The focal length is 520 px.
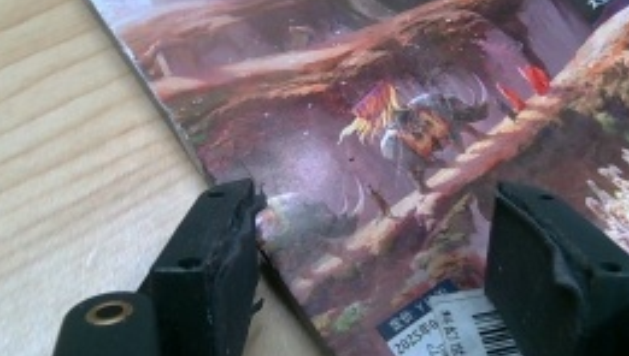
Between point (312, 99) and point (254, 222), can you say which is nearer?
point (254, 222)

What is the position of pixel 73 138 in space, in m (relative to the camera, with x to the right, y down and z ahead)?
(-0.058, -0.010, 0.127)

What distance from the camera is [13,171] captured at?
0.393 feet

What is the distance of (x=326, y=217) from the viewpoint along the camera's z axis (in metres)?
0.10

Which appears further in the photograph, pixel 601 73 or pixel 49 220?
pixel 601 73

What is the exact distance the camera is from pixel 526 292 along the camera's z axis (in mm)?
79

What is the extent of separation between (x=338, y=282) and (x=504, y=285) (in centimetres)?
2.9

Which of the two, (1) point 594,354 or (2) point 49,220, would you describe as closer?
(1) point 594,354

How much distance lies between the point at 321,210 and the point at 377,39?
0.183ft

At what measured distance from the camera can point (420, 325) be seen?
91mm

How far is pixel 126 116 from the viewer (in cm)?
13.2

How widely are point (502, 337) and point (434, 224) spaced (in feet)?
0.08

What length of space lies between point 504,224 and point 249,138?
52mm

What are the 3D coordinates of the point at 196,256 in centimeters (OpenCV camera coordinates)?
(-1.6, 1.1, 7.1)

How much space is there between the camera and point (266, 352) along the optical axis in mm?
95

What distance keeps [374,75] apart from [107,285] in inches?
2.97

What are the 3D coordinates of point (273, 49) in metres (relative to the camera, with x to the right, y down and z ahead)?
(-0.010, -0.031, 0.125)

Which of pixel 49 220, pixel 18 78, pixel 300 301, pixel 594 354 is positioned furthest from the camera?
pixel 18 78

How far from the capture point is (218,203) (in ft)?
0.29

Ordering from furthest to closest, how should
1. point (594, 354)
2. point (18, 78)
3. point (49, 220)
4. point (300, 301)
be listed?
point (18, 78), point (49, 220), point (300, 301), point (594, 354)

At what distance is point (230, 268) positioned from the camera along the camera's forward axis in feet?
0.26

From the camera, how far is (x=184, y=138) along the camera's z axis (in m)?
0.11
